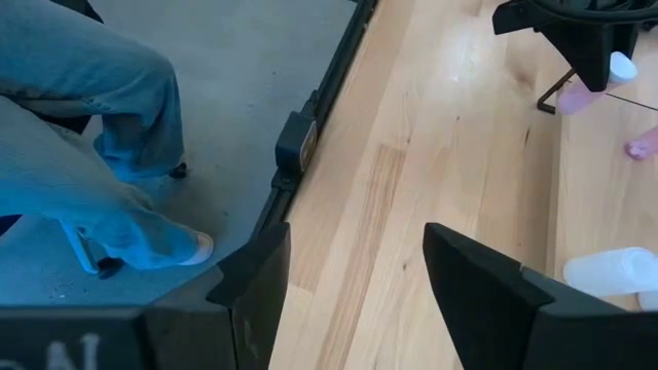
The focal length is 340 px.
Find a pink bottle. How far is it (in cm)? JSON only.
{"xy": [577, 97], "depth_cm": 31.6}
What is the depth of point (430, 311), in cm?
31.6
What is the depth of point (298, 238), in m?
0.333
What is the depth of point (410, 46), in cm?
44.9
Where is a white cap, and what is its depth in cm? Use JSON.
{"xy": [622, 66], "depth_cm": 27.8}
